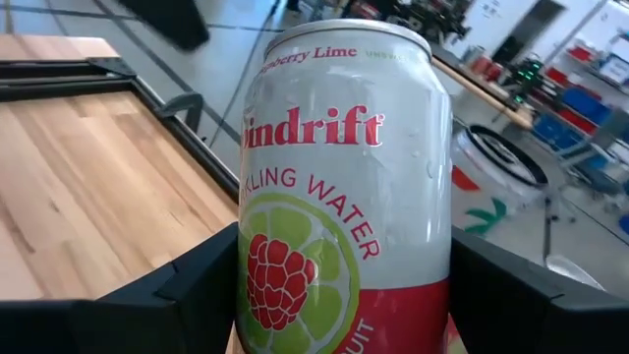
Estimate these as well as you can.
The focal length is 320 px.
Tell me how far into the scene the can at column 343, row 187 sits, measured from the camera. 7.6 cm.
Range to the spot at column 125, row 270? 35.6 cm.
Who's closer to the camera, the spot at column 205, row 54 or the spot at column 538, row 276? The spot at column 538, row 276.
